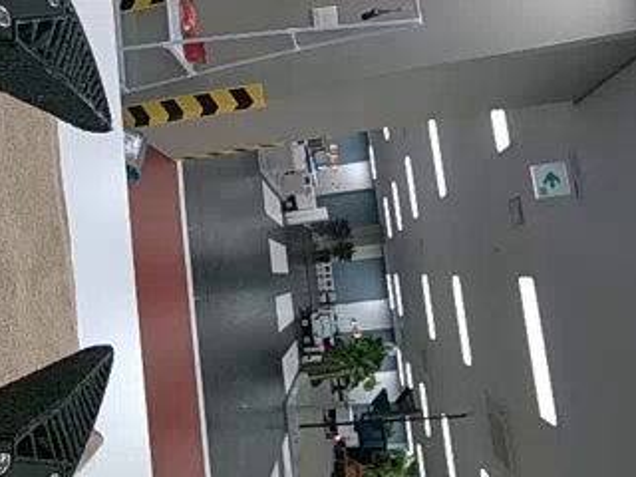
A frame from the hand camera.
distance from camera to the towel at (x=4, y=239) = 0.3m
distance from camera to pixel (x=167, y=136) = 2.5m
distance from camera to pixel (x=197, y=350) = 3.1m
